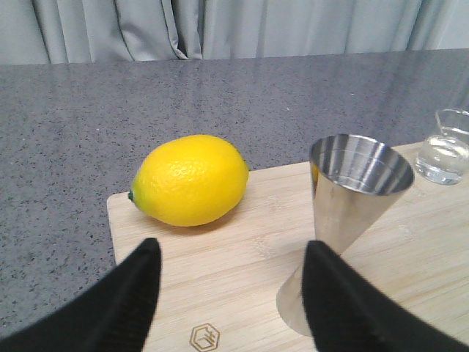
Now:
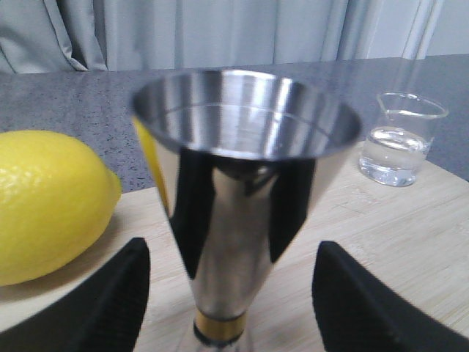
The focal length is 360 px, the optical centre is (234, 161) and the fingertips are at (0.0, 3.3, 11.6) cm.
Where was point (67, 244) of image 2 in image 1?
[225, 206]
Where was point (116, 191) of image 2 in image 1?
[246, 176]
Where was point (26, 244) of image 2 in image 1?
[209, 205]
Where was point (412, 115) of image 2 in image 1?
[463, 133]
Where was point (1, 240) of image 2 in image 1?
[198, 202]
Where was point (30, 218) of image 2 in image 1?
[212, 191]
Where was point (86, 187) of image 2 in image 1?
[237, 174]
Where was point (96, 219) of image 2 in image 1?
[240, 193]
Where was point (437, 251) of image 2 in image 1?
[464, 237]
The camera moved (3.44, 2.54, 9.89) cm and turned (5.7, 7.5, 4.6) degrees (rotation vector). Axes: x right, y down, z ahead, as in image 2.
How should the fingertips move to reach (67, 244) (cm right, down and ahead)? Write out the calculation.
Same point in image 1: (225, 206)
Lens distortion: small
Without the rotation = (225, 206) rotated by (-5.7, -7.5, -4.6) degrees = (182, 246)
Parallax in x = 182 − 67 = 115 px
Pixels from centre = 182 − 234 = -52 px
Depth = (focal length × move right − pixels from centre × move ahead) / parallax = (360 × 3.44 − (-52) × 9.89) / 115 = (1238.4 − (-514.28)) / 115 = 1752.68 / 115 = 15.2 cm
Right of the camera = (x − centre x) × depth / focal length = (67 − 234) × 15.2 / 360 = -7.1 cm
Down from the camera = (y − centre y) × depth / focal length = (244 − 161) × 15.2 / 360 = 3.5 cm
From the fingertips = (right, down, depth) − fingertips = (-7.1, 3.5, 15.2) − (0.0, 3.3, 11.6) = (-7.1, 0.2, 3.6) cm
If I closed now, would that point be between the fingertips? no
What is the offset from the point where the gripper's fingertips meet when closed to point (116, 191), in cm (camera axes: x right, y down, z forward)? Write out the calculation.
Same point in image 1: (246, 176)
Lens distortion: small
Without the rotation = (246, 176) rotated by (-5.7, -7.5, -4.6) degrees = (201, 213)
Parallax in x = 201 − 116 = 85 px
Pixels from centre = 201 − 234 = -33 px
Depth = (focal length × move right − pixels from centre × move ahead) / parallax = (360 × 3.44 − (-33) × 9.89) / 85 = (1238.4 − (-326.37)) / 85 = 1564.77 / 85 = 18.4 cm
Right of the camera = (x − centre x) × depth / focal length = (116 − 234) × 18.4 / 360 = -6.0 cm
Down from the camera = (y − centre y) × depth / focal length = (191 − 161) × 18.4 / 360 = 1.5 cm
From the fingertips = (right, down, depth) − fingertips = (-6.0, 1.5, 18.4) − (0.0, 3.3, 11.6) = (-6.0, -1.8, 6.8) cm
If I closed now, would that point be between the fingertips? no
